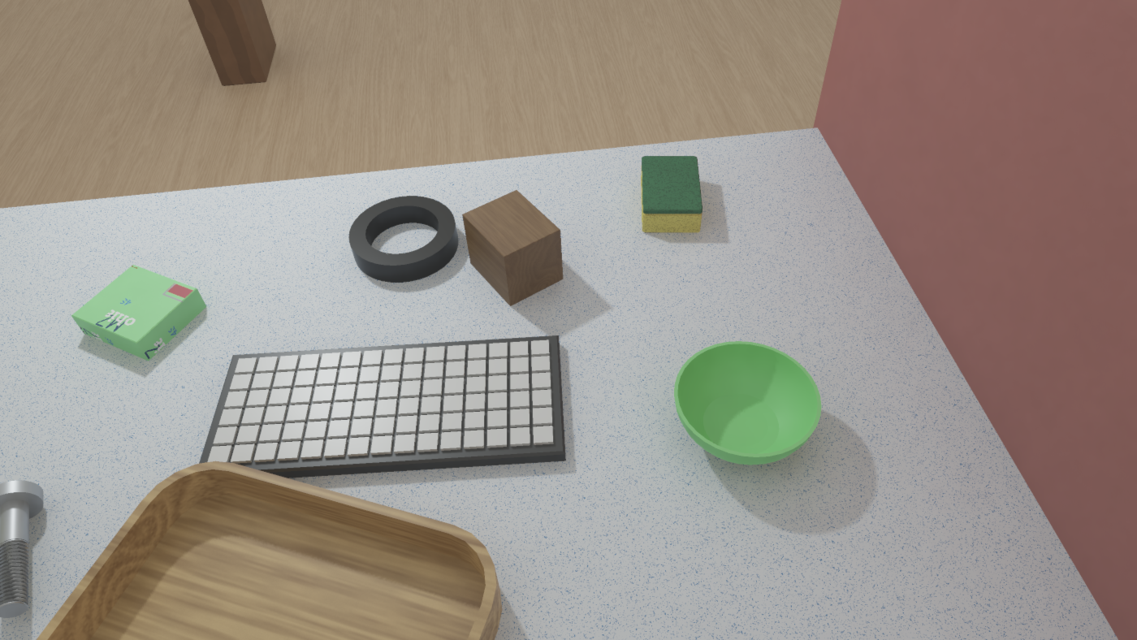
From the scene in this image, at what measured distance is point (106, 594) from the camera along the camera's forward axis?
57.1 cm

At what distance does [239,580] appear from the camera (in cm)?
59.0

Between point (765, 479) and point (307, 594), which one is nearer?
point (307, 594)

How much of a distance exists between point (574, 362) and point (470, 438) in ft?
0.419

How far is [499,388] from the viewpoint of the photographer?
68.7cm

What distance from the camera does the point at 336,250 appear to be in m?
0.842

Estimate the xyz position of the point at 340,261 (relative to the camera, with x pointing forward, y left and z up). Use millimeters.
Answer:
(831, 239, 62)

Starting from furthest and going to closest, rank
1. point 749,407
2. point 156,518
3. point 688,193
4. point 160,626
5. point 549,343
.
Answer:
point 688,193
point 549,343
point 749,407
point 156,518
point 160,626

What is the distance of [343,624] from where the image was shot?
56.5cm

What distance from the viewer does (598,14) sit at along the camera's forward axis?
2452 mm

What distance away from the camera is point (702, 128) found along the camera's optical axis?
201.5cm

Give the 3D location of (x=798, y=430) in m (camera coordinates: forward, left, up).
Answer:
(0.646, -0.188, -0.090)

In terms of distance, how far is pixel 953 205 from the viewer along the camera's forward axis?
686 mm

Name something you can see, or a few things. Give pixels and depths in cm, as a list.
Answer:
- sponge (671,194): 83.5 cm
- keyboard (391,408): 67.6 cm

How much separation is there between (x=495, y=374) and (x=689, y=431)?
182 millimetres

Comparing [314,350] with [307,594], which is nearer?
[307,594]

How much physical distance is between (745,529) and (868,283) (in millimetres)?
309

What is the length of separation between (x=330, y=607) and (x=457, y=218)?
439mm
